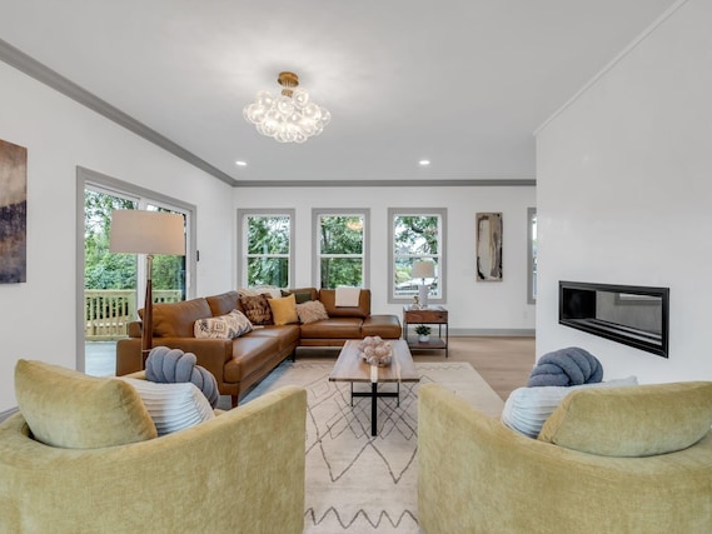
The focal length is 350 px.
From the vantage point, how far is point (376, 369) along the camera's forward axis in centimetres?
266

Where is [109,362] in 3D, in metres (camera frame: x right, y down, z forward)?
(-2.79, 1.08, 4.08)

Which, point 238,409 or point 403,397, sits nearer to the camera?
point 238,409

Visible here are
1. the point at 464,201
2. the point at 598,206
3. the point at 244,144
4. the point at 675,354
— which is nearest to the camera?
the point at 675,354

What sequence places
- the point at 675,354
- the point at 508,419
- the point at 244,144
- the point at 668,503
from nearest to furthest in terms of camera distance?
the point at 668,503, the point at 508,419, the point at 675,354, the point at 244,144

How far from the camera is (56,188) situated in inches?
117

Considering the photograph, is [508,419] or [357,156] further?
[357,156]

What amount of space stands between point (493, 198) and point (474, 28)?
407 cm

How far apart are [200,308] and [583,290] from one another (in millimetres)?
3561

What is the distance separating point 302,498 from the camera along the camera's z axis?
155 cm

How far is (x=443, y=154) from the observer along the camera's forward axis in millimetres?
4558

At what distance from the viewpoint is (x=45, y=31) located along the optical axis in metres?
2.35

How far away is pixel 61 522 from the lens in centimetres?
98

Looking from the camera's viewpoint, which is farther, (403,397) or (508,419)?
(403,397)

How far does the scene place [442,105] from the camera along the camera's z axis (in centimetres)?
316

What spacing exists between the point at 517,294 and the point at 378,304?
2.41 metres

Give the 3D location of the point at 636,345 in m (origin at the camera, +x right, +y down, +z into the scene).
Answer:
(1.83, 0.51, 2.16)

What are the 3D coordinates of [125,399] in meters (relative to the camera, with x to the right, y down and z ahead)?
(-0.67, 0.39, 1.04)

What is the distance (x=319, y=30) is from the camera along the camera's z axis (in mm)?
2204

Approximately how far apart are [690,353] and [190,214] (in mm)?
5373

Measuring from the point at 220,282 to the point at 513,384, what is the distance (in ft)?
15.1

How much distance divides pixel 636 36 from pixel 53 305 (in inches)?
185

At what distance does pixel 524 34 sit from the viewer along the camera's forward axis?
85.8 inches
